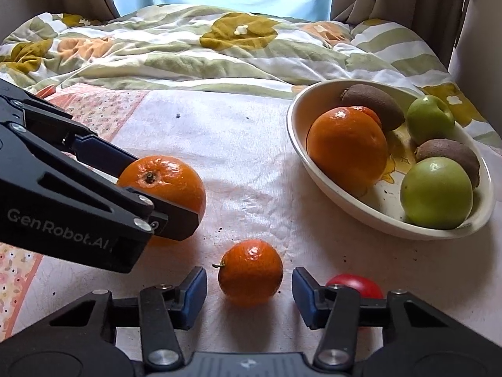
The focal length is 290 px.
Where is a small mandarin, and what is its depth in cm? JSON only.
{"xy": [251, 271], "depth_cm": 13.1}
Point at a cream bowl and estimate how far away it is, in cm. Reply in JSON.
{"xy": [321, 184], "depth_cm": 19.2}
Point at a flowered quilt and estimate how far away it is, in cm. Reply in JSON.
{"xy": [204, 55], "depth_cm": 74.4}
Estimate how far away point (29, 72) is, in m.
0.723
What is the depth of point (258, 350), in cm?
14.7
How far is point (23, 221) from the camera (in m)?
0.063
